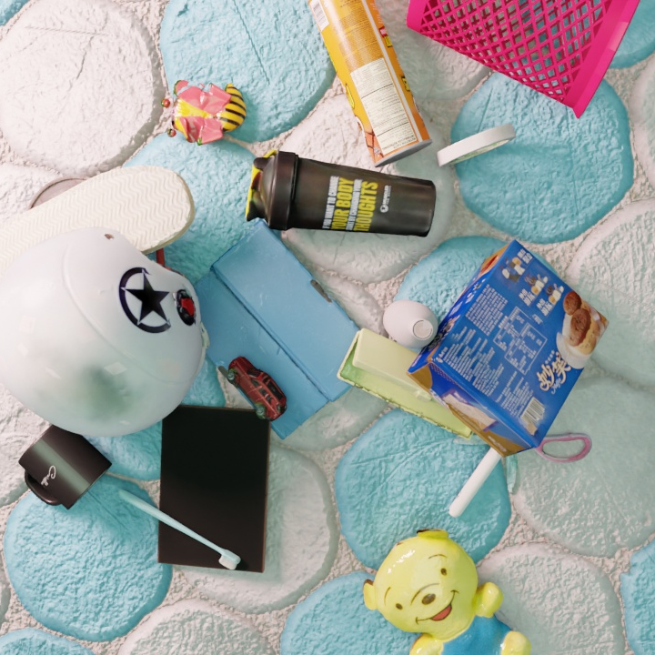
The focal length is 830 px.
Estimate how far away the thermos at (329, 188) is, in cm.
100.9
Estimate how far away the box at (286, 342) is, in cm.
104.6
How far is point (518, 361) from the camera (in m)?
0.935
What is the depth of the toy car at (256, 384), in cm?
103.1
